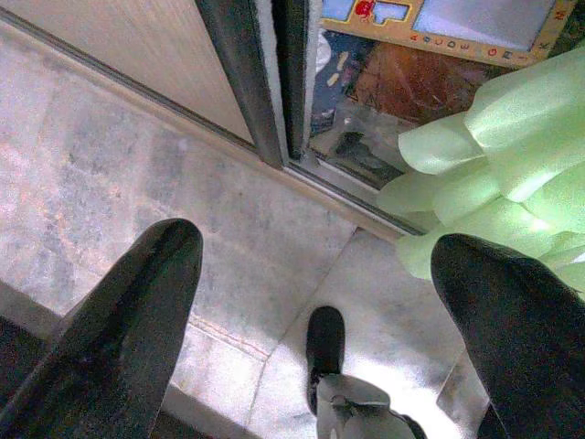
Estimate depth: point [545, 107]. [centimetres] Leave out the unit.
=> 24.0
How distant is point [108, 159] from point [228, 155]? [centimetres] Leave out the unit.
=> 22.3
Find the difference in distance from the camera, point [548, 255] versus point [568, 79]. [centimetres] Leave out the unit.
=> 6.8
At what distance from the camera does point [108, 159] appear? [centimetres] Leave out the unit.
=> 68.7
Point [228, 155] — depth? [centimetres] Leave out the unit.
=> 67.9
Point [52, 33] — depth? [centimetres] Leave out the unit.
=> 58.6
